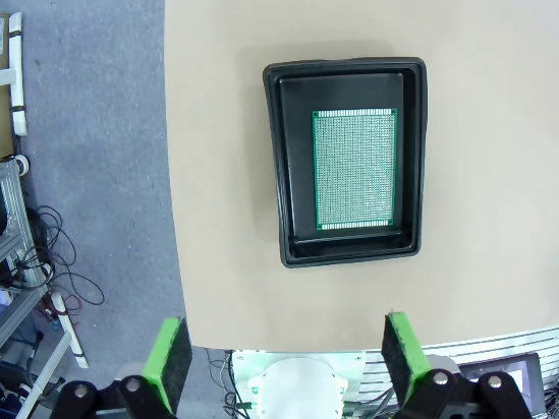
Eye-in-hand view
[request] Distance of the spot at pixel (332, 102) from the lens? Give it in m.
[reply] Depth: 0.322 m.
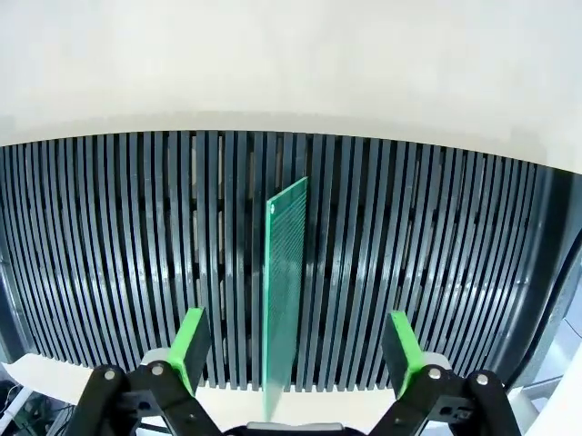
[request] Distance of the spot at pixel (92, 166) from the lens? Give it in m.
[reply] Depth: 0.171 m.
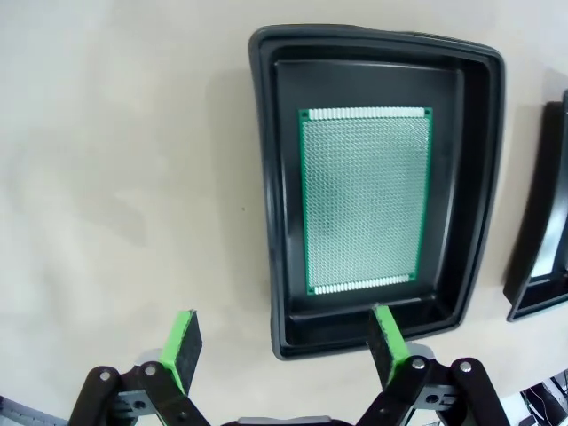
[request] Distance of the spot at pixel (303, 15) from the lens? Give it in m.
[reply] Depth: 0.145 m.
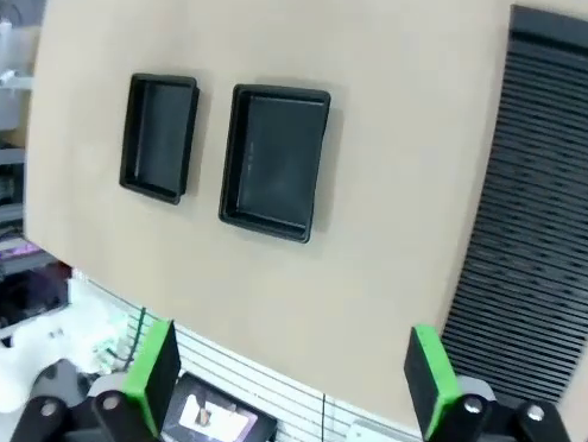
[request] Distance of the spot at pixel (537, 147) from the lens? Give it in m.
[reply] Depth: 0.403 m.
